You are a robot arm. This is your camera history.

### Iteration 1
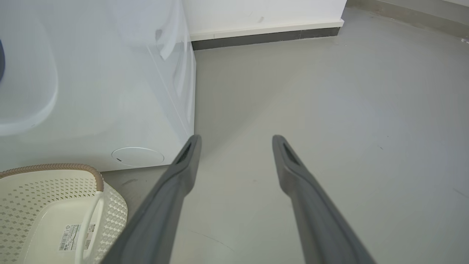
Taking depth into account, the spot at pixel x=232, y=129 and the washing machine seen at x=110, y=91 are 370mm apart.
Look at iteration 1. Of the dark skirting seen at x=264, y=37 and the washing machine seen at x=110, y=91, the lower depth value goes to the washing machine.

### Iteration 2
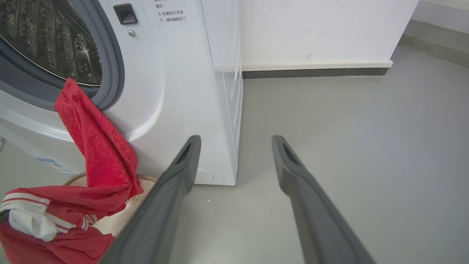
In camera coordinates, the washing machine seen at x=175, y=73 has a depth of 256mm.
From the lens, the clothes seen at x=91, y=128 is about 354mm away.

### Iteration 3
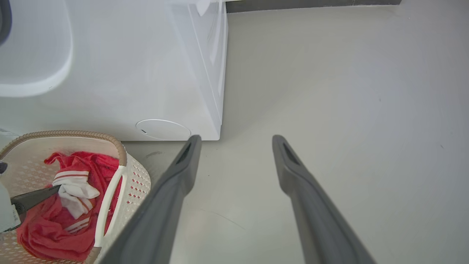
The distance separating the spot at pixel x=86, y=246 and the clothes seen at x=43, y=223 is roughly 85mm.
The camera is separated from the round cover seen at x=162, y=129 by 397mm.
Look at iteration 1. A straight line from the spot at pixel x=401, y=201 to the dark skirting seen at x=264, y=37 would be 773mm long.
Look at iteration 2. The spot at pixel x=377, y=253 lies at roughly 413mm from the camera.
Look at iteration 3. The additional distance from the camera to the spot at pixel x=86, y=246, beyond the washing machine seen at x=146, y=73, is 87mm.
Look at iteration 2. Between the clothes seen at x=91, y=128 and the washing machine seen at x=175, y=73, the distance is 234mm.
